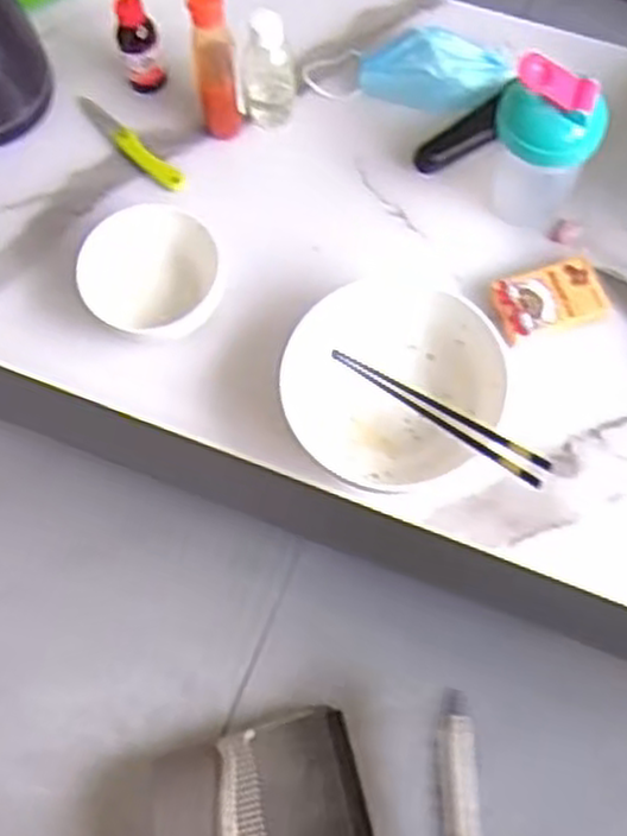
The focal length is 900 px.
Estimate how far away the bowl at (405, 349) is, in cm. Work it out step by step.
Opposite edges: (278, 384), (508, 384)
True span parallel to the image plane ~ 21.0 cm
Span in pixels = 508 - 278 = 230 px
Distance from the camera = focal length * true span / span in pixels = 900 * 21.0 / 230 = 82.2 cm
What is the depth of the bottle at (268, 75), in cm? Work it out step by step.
Opposite edges: (261, 7), (273, 128)
True span parallel to the image plane ~ 12.4 cm
Span in pixels = sqrt((273 - 261)**2 + (128 - 7)**2) = 122 px
Distance from the camera = focal length * true span / span in pixels = 900 * 12.4 / 122 = 91.5 cm
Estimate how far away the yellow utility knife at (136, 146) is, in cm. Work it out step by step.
Opposite edges: (77, 100), (182, 188)
True span parallel to the image plane ~ 14.7 cm
Span in pixels = sqrt((182 - 77)**2 + (188 - 100)**2) = 137 px
Distance from the camera = focal length * true span / span in pixels = 900 * 14.7 / 137 = 96.6 cm
